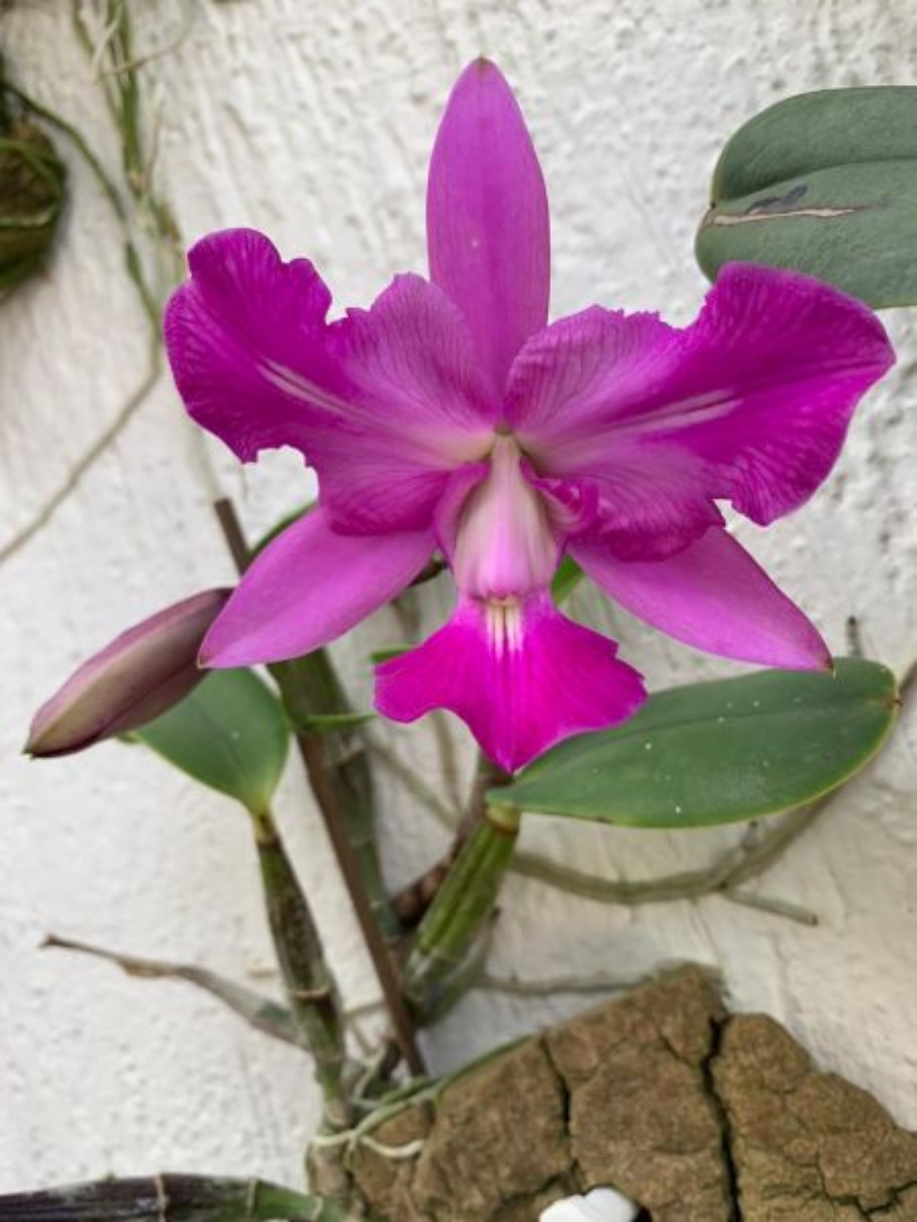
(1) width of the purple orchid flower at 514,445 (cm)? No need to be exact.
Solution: around 12 centimetres
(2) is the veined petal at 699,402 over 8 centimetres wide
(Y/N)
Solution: N
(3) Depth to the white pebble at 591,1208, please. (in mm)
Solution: around 426 millimetres
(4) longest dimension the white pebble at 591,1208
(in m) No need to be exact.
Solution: around 0.02 metres
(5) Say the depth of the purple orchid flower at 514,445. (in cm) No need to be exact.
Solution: around 36 centimetres
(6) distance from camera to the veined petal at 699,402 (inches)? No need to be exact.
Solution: around 14 inches
